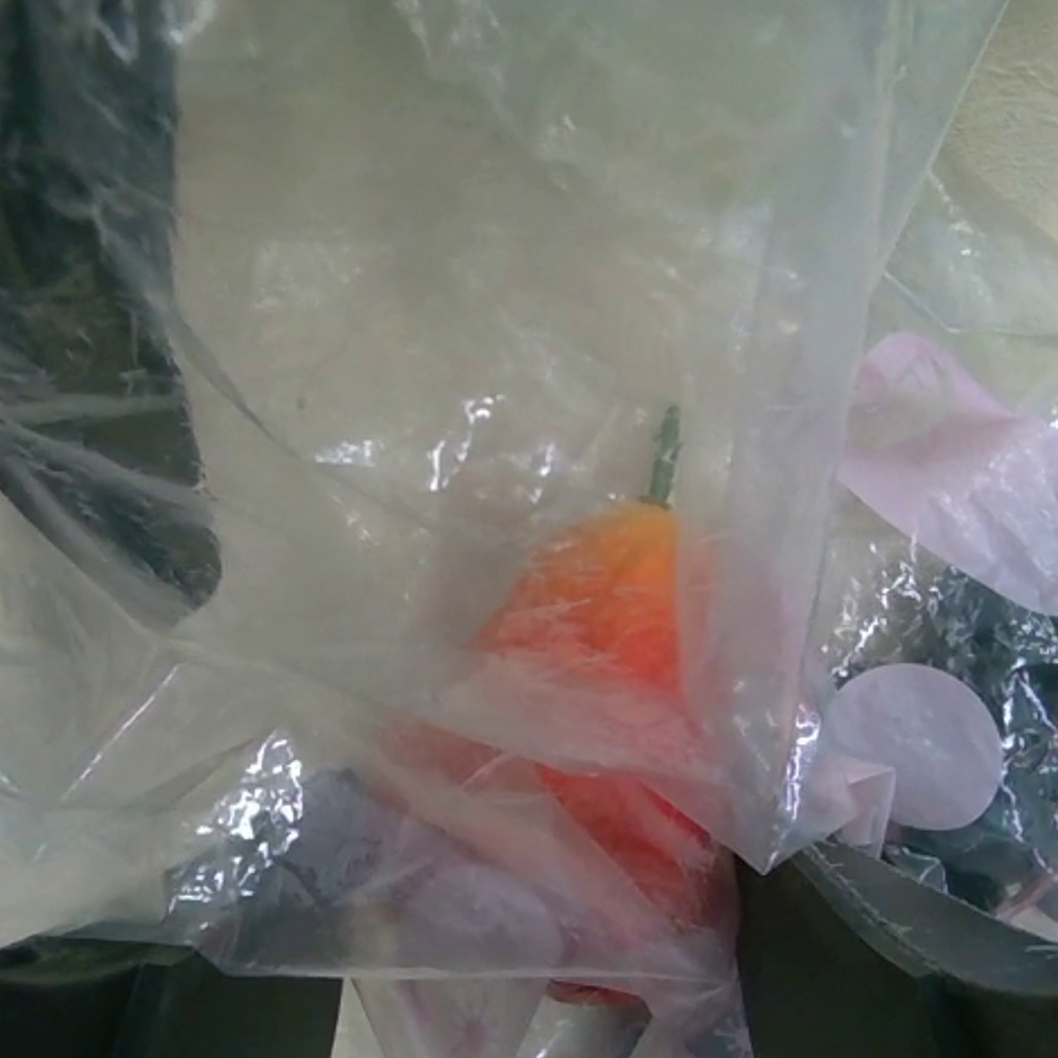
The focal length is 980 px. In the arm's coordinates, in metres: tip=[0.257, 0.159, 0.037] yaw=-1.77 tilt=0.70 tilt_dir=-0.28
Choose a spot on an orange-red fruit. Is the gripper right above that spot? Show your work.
Orange-red fruit: at (603, 650)
Where the gripper would land: (545, 790)
Error right in the picture ≈ 0.007 m
Error up in the picture ≈ 0.023 m
Picture right, in the arm's axes = (cos(yaw), sin(yaw)) = (cos(-1.77), sin(-1.77)) = (-0.198, -0.980)
Picture up, in the arm's axes = (-sin(yaw), cos(yaw)) = (0.980, -0.198)
Move = error right × picture right + error up × picture up = 0.007 × (-0.198, -0.980) + 0.023 × (0.980, -0.198) = (0.021, -0.011) m
Target = tip + move = (0.257, 0.159) + (0.021, -0.011) = (0.278, 0.148) m
Distance to move = √(0.021² + (-0.011)²) = 0.024 m
Lined up (within 0.02 m)? 0.024 ≥ 0.02, so no
